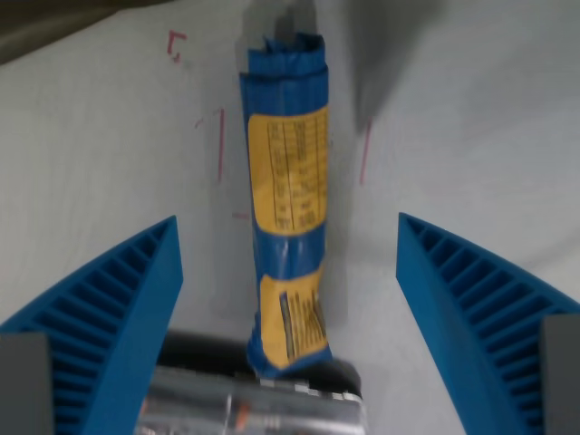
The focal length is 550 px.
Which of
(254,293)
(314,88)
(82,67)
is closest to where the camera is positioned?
(314,88)

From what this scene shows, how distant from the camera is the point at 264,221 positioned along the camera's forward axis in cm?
22.6

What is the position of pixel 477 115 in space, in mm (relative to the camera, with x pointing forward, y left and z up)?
(240, -80, 47)

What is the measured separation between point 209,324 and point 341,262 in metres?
0.076

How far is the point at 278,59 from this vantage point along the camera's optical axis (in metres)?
0.198

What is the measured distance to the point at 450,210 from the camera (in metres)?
0.259

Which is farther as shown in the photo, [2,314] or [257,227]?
[2,314]

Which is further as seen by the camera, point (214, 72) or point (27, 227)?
point (27, 227)

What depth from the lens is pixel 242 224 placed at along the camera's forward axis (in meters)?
0.260

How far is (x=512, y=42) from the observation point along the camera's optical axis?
0.228m

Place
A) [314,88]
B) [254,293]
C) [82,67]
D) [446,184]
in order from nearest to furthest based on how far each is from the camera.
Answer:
[314,88], [82,67], [446,184], [254,293]

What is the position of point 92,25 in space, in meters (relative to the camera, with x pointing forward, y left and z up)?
(0.223, 0.081, 0.079)

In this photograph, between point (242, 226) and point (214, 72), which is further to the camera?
point (242, 226)

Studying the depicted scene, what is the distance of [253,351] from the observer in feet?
0.852

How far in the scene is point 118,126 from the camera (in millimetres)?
240

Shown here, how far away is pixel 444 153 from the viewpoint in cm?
24.7

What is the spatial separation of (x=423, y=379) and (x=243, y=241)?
0.415 ft

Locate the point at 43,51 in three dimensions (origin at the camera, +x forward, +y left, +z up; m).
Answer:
(0.226, 0.102, 0.070)

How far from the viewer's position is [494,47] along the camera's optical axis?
0.229m

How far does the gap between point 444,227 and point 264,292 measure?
3.63 inches

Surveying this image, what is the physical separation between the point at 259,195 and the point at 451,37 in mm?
102

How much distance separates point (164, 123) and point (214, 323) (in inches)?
4.16

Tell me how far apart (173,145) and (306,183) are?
0.067 m
